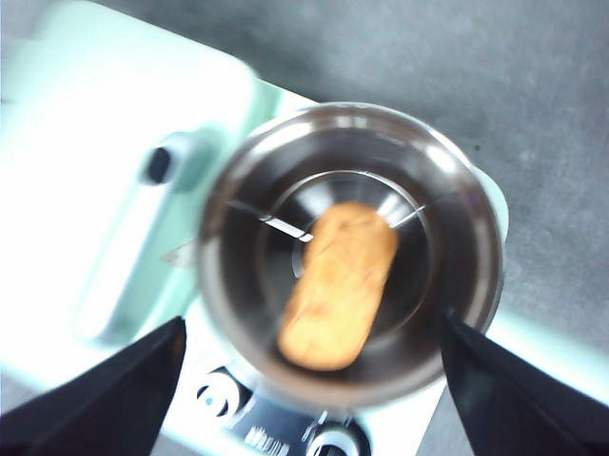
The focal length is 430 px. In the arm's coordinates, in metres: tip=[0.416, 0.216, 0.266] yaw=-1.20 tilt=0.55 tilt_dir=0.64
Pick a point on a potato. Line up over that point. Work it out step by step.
Potato: pixel (341, 286)
Going straight down, the gripper lands at: (341, 315)
Error right in the picture ≈ -0.001 m
Error up in the picture ≈ 0.014 m
Picture right, in the arm's axes = (cos(yaw), sin(yaw)) = (cos(-1.20), sin(-1.20)) = (0.362, -0.932)
Picture up, in the arm's axes = (-sin(yaw), cos(yaw)) = (0.932, 0.362)
Move = error right * picture right + error up * picture up = -0.001 * (0.362, -0.932) + 0.014 * (0.932, 0.362) = (0.013, 0.006) m
New position = tip + move = (0.416, 0.216) + (0.013, 0.006) = (0.429, 0.222) m
Distance to move = sqrt(0.013^2 + 0.006^2) = 0.014 m
Lined up before moving (within 0.02 m)? 0.014 < 0.02, so yes
